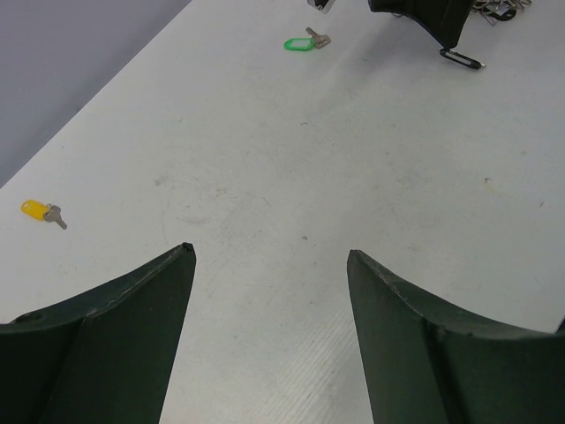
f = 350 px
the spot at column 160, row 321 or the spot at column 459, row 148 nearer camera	the spot at column 160, row 321
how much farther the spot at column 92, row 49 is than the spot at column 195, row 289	0.186 metres
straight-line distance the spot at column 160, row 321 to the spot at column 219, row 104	0.435 metres
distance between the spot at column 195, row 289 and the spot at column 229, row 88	0.294 metres
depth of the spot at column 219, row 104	0.497 metres
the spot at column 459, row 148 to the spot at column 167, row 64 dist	0.469 metres
